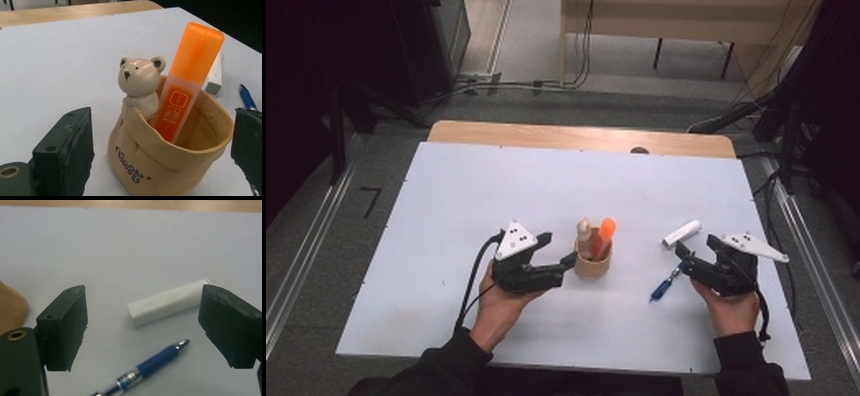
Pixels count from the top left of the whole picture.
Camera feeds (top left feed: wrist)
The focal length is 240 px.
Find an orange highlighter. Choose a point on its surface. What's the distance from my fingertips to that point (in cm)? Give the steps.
Where the fingertips would meet: pixel (159, 125), depth ≈ 11.2 cm
Orange highlighter: pixel (186, 83), depth ≈ 16.9 cm
Forward = object depth - fingertip depth = 16.9 - 11.2 = 5.7 cm
Right of the fingertips ≈ 2.4 cm
Down from the fingertips ≈ -2.9 cm
Distance = sqrt(forward^2 + right^2 + down^2) = sqrt(5.7^2 + 2.4^2 + (-2.9)^2) = 6.8 cm
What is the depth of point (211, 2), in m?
1.106
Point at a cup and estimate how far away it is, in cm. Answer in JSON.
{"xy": [147, 171], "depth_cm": 16.1}
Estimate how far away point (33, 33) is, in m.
0.349
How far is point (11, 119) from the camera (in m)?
0.227
